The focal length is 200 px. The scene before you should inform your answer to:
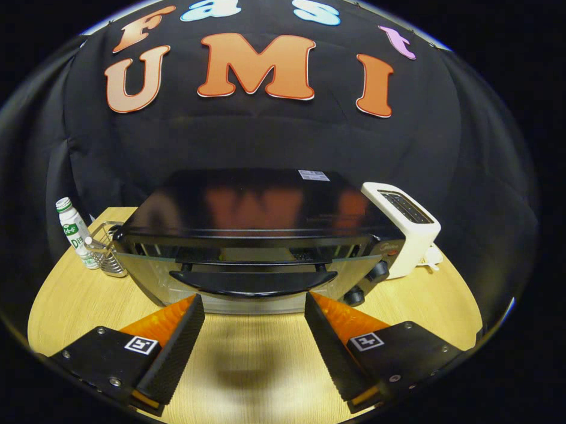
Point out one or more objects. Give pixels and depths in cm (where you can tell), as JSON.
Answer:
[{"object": "white pop-up toaster", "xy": [404, 225], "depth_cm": 29.6}, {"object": "black toaster oven", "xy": [251, 222], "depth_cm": 18.1}, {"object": "green cap", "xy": [63, 204]}, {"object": "wire basket", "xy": [107, 255]}, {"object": "wooden table", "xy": [65, 306]}]

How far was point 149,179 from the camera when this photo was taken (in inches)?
23.07

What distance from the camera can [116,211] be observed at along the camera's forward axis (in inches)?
18.04

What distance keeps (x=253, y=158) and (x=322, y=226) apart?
463mm

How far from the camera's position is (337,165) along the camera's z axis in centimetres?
62.7

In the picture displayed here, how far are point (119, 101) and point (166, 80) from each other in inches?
7.88

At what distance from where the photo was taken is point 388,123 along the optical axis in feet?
1.821

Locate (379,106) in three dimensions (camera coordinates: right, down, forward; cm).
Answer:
(34.7, -40.8, 51.7)

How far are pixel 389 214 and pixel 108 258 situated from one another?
55.2 centimetres

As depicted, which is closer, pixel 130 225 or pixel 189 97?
pixel 130 225

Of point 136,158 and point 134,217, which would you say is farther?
point 136,158

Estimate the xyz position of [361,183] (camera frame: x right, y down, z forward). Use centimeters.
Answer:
(29.2, -12.1, 67.7)

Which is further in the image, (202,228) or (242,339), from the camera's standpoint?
(242,339)

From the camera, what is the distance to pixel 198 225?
169 mm

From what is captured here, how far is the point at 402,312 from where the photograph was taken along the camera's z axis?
27.3 centimetres

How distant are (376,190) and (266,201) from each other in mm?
289

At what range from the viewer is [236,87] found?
44.2 cm

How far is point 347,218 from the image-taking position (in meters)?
0.206
